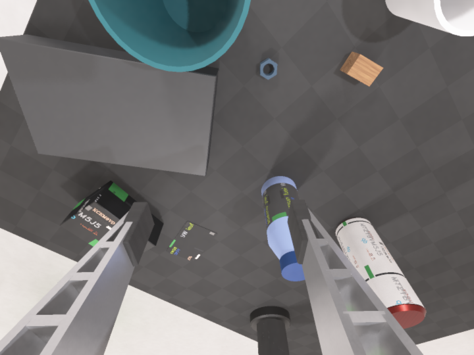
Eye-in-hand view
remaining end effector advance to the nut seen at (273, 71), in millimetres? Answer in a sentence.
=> Along the gripper's pointing direction, the nut seen at (273, 71) lies ahead of the fingertips by 156 millimetres.
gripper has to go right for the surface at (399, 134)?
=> Yes.
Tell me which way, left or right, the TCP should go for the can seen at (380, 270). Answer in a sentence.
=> To line up with the can seen at (380, 270), the gripper must shift right.
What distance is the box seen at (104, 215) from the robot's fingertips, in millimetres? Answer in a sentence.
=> Measured at the fingertips, my distance to the box seen at (104, 215) is 230 millimetres.
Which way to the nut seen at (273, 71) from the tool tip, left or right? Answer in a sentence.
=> Relative to the end effector, the nut seen at (273, 71) falls on the right.
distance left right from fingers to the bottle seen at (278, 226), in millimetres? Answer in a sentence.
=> The horizontal offset in the image from the tool tip to the bottle seen at (278, 226) is 51 millimetres right.
